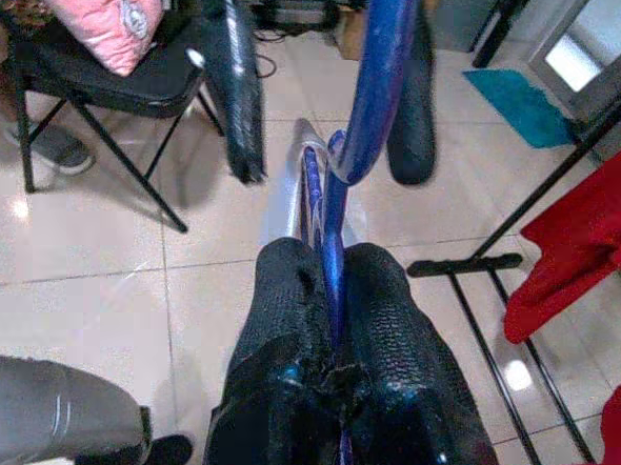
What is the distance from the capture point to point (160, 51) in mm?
911

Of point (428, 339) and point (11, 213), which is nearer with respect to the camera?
point (428, 339)

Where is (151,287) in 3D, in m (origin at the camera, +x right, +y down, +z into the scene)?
(-0.373, 0.129, 0.987)

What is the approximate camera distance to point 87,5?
0.771 m

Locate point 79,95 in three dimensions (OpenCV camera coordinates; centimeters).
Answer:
(-45.6, -27.1, 82.0)

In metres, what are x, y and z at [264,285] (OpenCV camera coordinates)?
(-0.008, 0.010, 0.078)

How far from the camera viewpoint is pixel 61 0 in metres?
0.746

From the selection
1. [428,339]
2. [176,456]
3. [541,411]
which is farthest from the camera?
[541,411]

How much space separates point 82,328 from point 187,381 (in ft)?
0.840

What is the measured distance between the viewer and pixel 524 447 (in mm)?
926

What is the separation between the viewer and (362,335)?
67 millimetres

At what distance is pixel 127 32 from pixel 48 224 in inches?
19.90

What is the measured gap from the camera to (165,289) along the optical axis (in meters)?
0.990

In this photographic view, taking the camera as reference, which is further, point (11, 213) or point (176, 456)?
point (11, 213)

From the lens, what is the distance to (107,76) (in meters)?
0.836

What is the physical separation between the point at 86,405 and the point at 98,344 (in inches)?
20.97

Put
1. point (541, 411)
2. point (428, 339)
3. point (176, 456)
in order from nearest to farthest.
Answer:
1. point (428, 339)
2. point (176, 456)
3. point (541, 411)

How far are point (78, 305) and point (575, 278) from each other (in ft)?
3.289

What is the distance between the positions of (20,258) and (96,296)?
19.9 centimetres

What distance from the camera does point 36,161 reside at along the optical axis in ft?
3.612

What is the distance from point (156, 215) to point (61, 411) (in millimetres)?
783

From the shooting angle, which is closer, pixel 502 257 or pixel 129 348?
pixel 129 348

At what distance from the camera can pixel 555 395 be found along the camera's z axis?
3.271 ft
